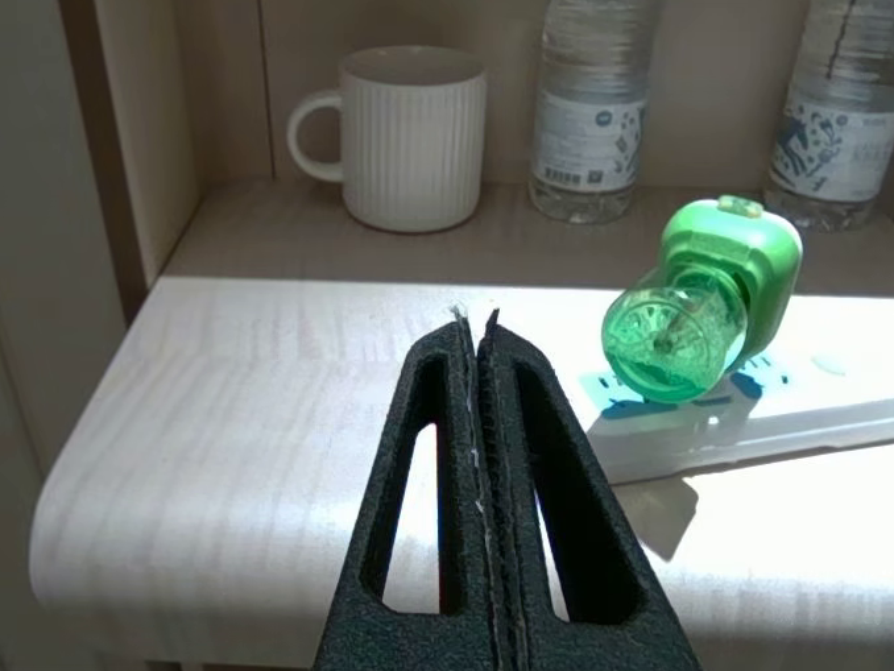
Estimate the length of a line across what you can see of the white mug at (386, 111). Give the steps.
True span ≈ 11.5 cm
Edge pixels: (382, 228), (389, 47)
Span in pixels = √((389 - 382)² + (228 - 47)²) = 181 px
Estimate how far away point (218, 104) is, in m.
0.58
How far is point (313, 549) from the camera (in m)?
0.35
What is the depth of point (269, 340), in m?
0.45
